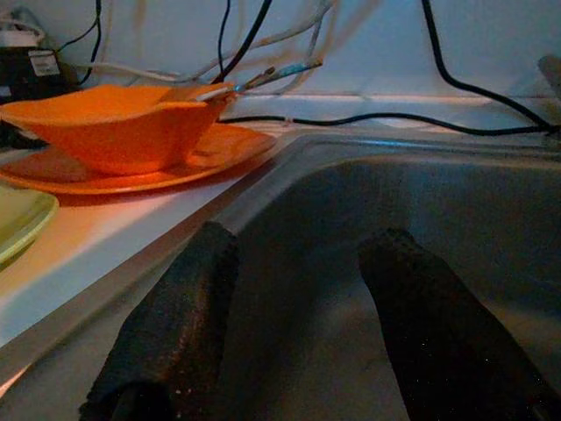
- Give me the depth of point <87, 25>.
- 523 mm
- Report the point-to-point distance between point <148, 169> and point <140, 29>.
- 317 mm
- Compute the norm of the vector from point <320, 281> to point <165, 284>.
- 272 mm
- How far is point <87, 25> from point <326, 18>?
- 372 mm
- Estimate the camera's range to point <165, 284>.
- 70 mm
